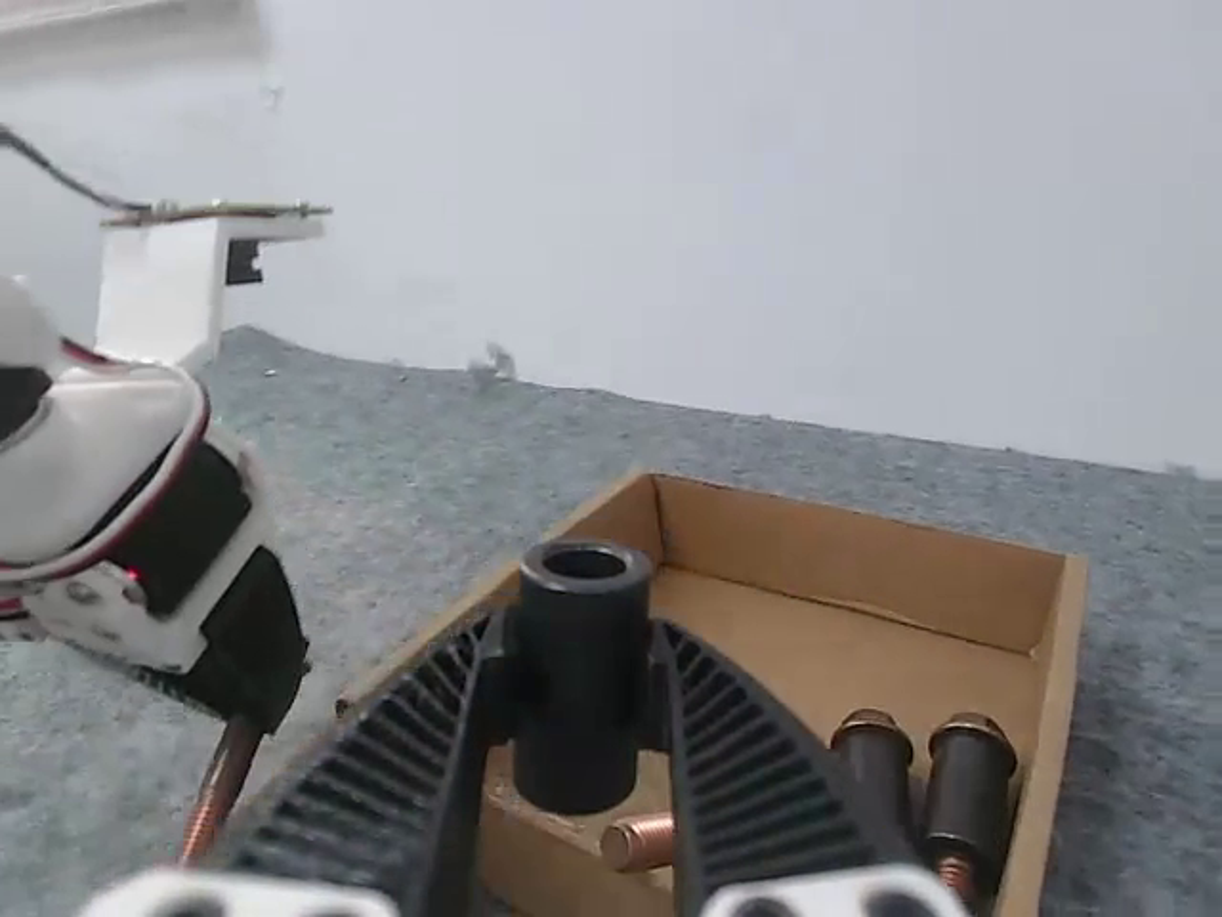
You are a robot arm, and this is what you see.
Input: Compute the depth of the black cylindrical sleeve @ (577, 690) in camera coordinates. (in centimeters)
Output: From where the picture was taken, the black cylindrical sleeve @ (577, 690) is about 10.6 centimeters away.
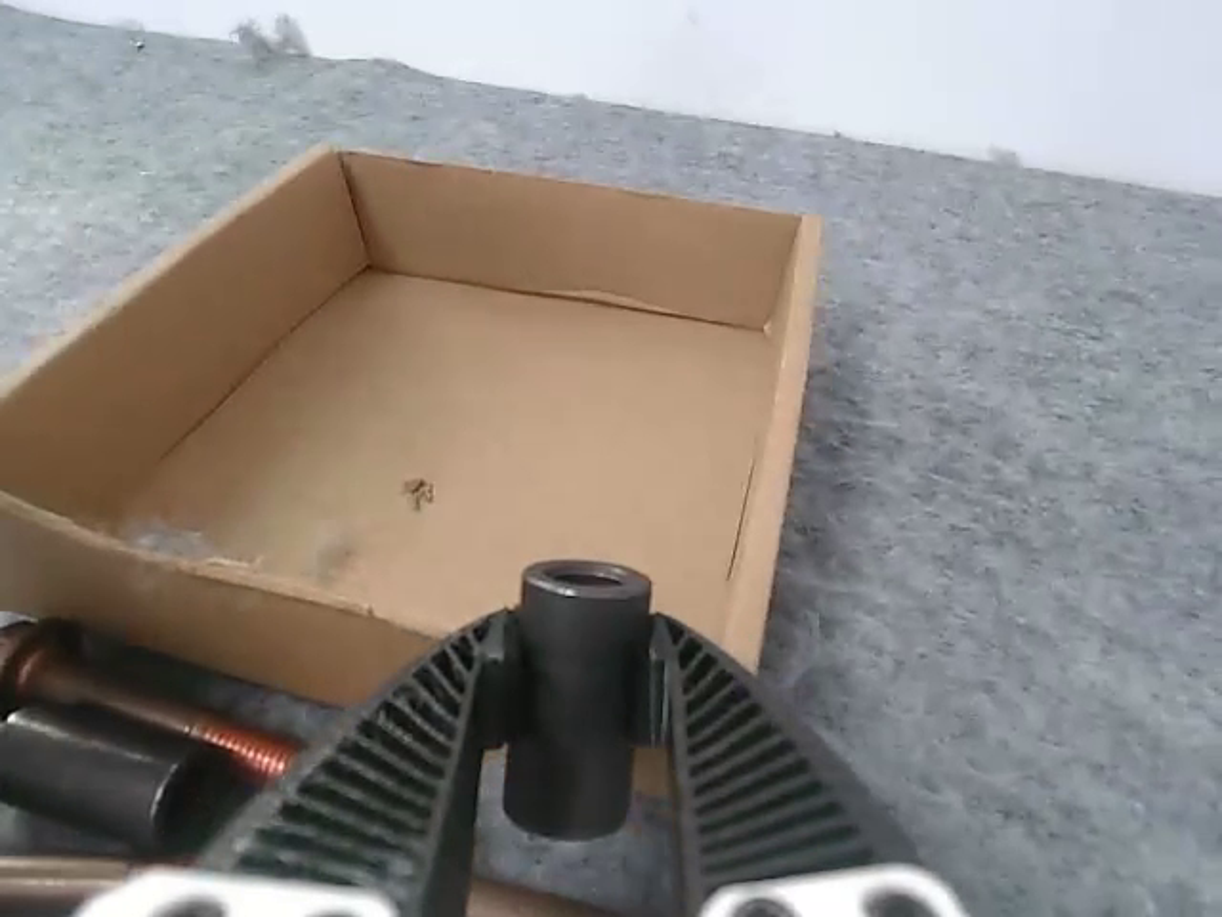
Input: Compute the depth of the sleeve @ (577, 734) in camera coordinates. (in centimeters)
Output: From where the picture was taken, the sleeve @ (577, 734) is about 11.2 centimeters away.
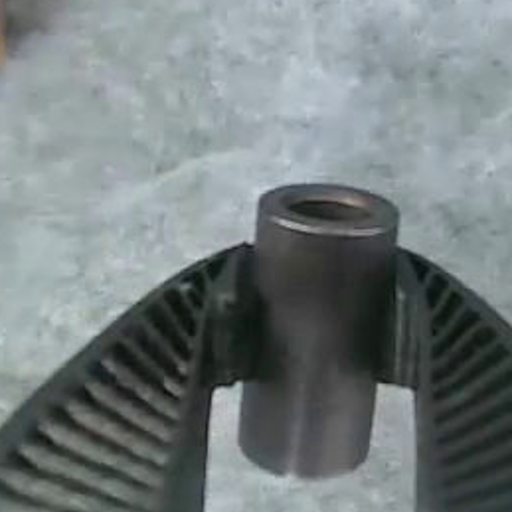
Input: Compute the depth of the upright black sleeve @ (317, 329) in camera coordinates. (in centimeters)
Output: From where the picture was taken, the upright black sleeve @ (317, 329) is about 11.6 centimeters away.
